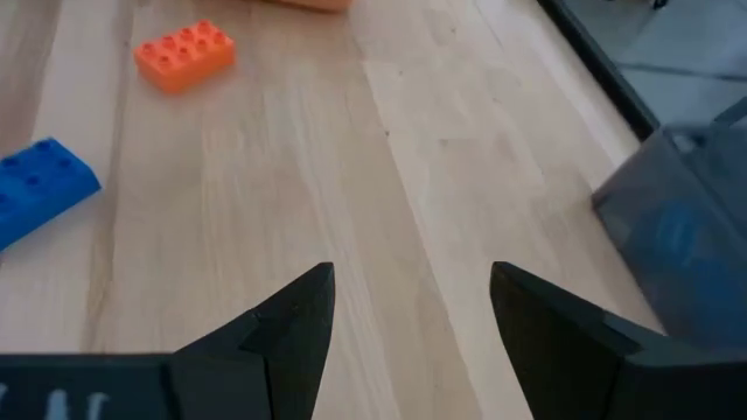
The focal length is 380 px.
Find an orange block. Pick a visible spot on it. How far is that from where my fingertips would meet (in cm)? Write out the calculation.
Where the fingertips would meet: pixel (413, 277), depth ~ 10.9 cm
Orange block: pixel (177, 58), depth ~ 26.8 cm
Ahead = object depth - fingertip depth = 26.8 - 10.9 = 15.9 cm
Right of the fingertips ~ -15.1 cm
Down from the fingertips ~ -12.8 cm
Total distance = sqrt(ahead**2 + right**2 + down**2) = sqrt(15.9**2 + (-15.1)**2 + (-12.8)**2) = 25.4 cm
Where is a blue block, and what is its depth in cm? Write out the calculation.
Position in the image: (48, 180)
Opposite edges: (12, 156), (51, 218)
Size in the image = sqrt((51 - 12)**2 + (218 - 156)**2) = 73 px
Physical size ~ 3.6 cm
Distance from the camera = focal length * physical size / size in the image = 380 * 3.6 / 73 = 18.7 cm
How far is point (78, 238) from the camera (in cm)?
20.5
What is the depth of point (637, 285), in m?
0.300
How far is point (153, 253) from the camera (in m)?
0.212
